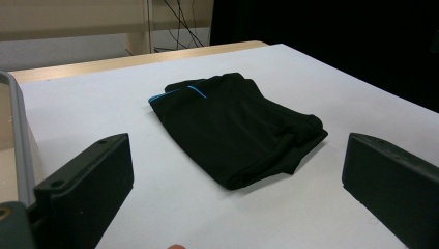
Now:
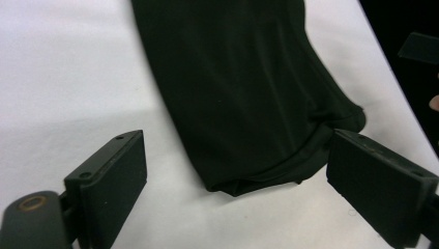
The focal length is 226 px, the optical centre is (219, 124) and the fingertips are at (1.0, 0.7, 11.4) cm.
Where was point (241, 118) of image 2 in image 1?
[230, 149]
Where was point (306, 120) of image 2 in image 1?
[272, 136]
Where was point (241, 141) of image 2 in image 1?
[234, 158]
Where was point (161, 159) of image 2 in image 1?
[197, 182]
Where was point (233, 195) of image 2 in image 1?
[243, 186]
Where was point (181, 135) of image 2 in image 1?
[202, 166]
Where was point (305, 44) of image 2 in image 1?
[263, 101]
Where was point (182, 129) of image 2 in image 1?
[200, 163]
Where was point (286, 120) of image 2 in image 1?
[258, 141]
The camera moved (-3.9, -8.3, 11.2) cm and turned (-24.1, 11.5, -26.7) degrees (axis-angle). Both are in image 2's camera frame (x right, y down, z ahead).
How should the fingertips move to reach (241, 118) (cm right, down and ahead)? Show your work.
In image 1: (230, 149)
Lens distortion: small
Corrected for the turn = (230, 149) rotated by (24.1, -11.5, 26.7) degrees = (195, 46)
Shift in y = 46 - 118 = -72 px
Pixels from centre = 46 - 124 = -78 px
Depth = (focal length * move down - pixels from centre * move ahead) / shift = (226 * (-8.3) - (-78) * 11.2) / (-72) = (-1875.8 - (-873.6)) / (-72) = -1002.2 / (-72) = 13.9 cm
Right of the camera = (x - centre x) * depth / focal length = (241 - 219) * 13.9 / 226 = 1.4 cm
Down from the camera = (y - centre y) * depth / focal length = (118 - 124) * 13.9 / 226 = -0.4 cm
Offset = (right, down, depth) - fingertips = (1.4, -0.4, 13.9) - (1.0, 0.7, 11.4) = (0.4, -1.1, 2.5) cm
Between the fingers? no
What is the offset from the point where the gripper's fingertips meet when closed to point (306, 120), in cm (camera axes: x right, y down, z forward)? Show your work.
In image 1: (272, 136)
Lens distortion: small
Corrected for the turn = (272, 136) rotated by (24.1, -11.5, 26.7) degrees = (239, 55)
Shift in x = 239 - 306 = -67 px
Pixels from centre = 239 - 219 = 20 px
Depth = (focal length * move right - pixels from centre * move ahead) / shift = (226 * (-3.9) - 20 * 11.2) / (-67) = (-881.4 - 224) / (-67) = -1105.4 / (-67) = 16.5 cm
Right of the camera = (x - centre x) * depth / focal length = (306 - 219) * 16.5 / 226 = 6.4 cm
Down from the camera = (y - centre y) * depth / focal length = (120 - 124) * 16.5 / 226 = -0.3 cm
Offset = (right, down, depth) - fingertips = (6.4, -0.3, 16.5) - (1.0, 0.7, 11.4) = (5.4, -1.0, 5.1) cm
Between the fingers? no
